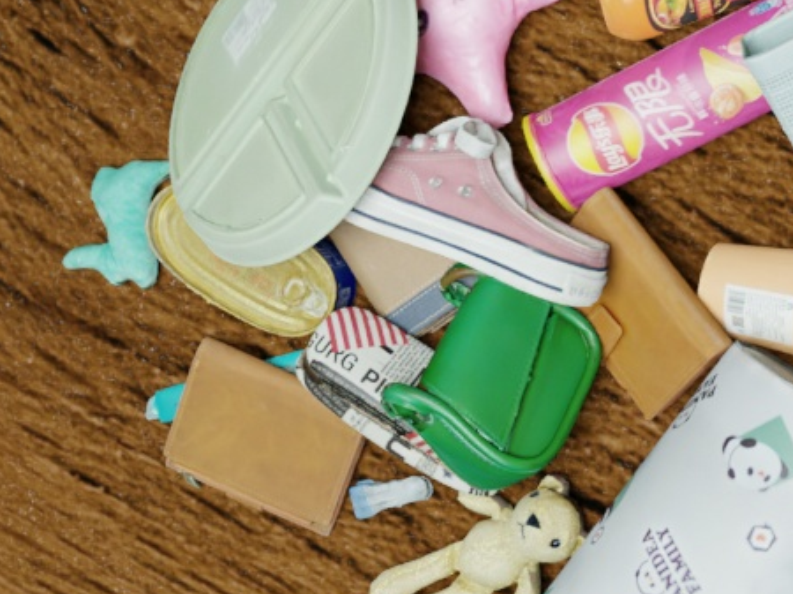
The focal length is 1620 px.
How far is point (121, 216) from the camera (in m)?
1.13
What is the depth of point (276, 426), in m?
1.12
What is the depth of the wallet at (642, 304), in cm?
105.8
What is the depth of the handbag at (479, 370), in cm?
104.8
